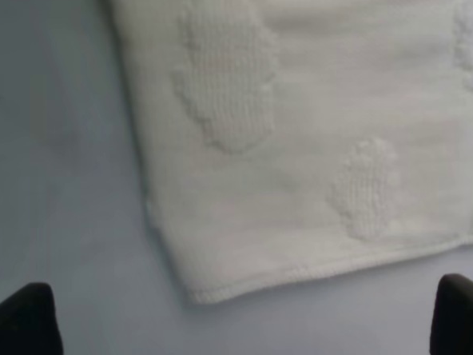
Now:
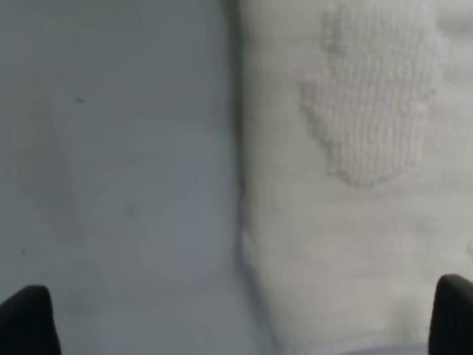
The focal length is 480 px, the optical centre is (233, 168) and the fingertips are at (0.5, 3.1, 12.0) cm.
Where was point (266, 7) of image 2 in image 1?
[134, 17]
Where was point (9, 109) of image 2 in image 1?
out of view
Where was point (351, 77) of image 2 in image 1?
[208, 66]
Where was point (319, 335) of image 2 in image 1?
[218, 280]
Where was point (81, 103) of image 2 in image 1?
[0, 100]
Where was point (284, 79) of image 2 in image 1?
[158, 71]
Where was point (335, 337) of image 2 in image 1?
[232, 280]
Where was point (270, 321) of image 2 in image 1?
[178, 272]
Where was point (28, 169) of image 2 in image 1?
out of view
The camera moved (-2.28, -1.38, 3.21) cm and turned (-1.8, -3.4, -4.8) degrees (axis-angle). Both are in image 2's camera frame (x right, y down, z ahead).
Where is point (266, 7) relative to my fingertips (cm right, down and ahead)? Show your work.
Match in image 1: (134, 17)
Lens distortion: small
Corrected for the turn = (134, 17) rotated by (1.8, 3.4, 4.8) degrees = (176, -5)
Disparity in x = 176 − 266 = -90 px
Pixels from centre = 176 − 233 = -57 px
Depth = (focal length × move right − pixels from centre × move ahead) ÷ disparity = (480 × (-2.28) − (-57) × 3.21) ÷ (-90) = (-1094.4 − (-182.97)) ÷ (-90) = -911.43 ÷ (-90) = 10.1 cm
Right of the camera = (x − centre x) × depth ÷ focal length = (266 − 233) × 10.1 ÷ 480 = 0.7 cm
Down from the camera = (y − centre y) × depth ÷ focal length = (7 − 168) × 10.1 ÷ 480 = -3.4 cm
From the fingertips = (right, down, depth) − fingertips = (0.7, -3.4, 10.1) − (0.5, 3.1, 12.0) = (0.2, -6.5, -1.9) cm
Is that point where the fingertips would close? no
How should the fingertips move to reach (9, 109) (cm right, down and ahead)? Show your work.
Match in image 1: out of view, so can't triangulate
Depth by eye ≈ 11.7 cm
Right of the camera = (x − centre x) × depth ÷ focal length = (9 − 233) × 11.7 ÷ 480 = -5.5 cm
Down from the camera = (y − centre y) × depth ÷ focal length = (109 − 168) × 11.7 ÷ 480 = -1.4 cm
From the fingertips = (right, down, depth) − fingertips = (-5.5, -1.4, 11.7) − (0.5, 3.1, 12.0) = (-6.0, -4.5, -0.3) cm
Is that point where the fingertips would close? no
